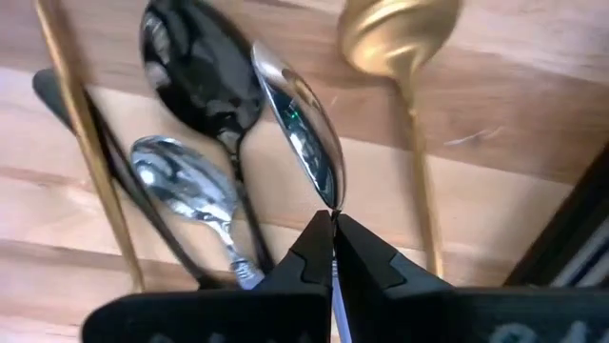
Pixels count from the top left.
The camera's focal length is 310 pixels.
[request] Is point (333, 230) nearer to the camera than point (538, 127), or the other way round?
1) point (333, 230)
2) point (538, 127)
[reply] 1
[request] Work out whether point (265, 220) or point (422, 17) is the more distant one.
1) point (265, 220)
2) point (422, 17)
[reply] 1
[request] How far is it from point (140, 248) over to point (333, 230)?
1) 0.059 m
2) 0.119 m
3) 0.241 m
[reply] 2
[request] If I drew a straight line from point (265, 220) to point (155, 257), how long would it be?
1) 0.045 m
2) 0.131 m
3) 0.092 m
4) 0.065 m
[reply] 4
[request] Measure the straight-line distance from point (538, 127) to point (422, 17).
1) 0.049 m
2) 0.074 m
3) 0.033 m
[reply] 2
